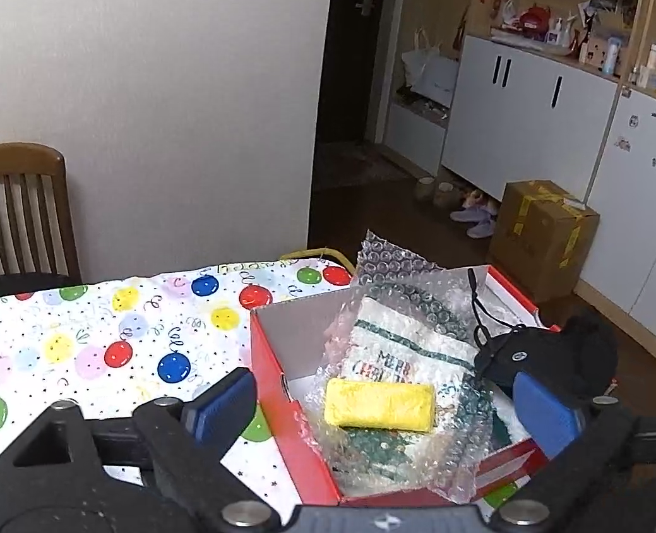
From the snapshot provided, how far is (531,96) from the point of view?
197.7 cm

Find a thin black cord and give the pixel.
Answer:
(473,285)

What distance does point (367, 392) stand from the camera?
372mm

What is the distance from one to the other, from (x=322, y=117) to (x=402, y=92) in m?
0.560

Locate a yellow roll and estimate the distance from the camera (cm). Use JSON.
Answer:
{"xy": [380, 403], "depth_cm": 36.6}

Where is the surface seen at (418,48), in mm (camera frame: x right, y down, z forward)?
(562, -1433, 2836)

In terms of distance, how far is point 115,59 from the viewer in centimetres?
101.2

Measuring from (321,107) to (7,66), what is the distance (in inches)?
92.65

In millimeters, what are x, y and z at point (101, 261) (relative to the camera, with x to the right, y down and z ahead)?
(-670, -14, 1282)

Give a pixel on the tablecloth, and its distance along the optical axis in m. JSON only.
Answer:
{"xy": [43, 352], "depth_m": 0.487}

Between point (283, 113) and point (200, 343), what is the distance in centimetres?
93.1

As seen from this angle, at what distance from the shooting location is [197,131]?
121.7 centimetres

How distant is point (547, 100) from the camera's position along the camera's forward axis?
6.228 feet

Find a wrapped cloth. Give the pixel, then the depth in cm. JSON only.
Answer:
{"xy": [391, 357], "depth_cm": 40.5}

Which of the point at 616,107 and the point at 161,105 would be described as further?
the point at 616,107

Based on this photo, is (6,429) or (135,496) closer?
(135,496)

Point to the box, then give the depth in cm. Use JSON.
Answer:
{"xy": [271, 364], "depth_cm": 38.5}

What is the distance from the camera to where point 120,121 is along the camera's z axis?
110.6 centimetres

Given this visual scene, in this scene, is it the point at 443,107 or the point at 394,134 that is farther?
the point at 394,134

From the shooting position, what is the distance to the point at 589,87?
167.9 centimetres

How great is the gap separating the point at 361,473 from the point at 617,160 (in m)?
1.845

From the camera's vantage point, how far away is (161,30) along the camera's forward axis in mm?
1028
